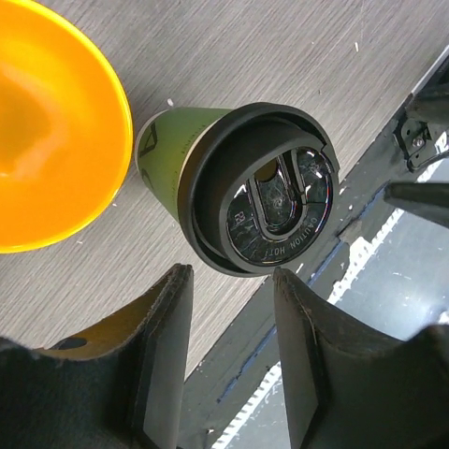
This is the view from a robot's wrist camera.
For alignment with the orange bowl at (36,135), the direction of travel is left.
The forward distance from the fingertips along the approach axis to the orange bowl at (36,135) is 0.082 m.
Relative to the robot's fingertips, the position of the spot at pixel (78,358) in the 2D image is lower.
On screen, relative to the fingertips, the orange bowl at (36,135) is higher.
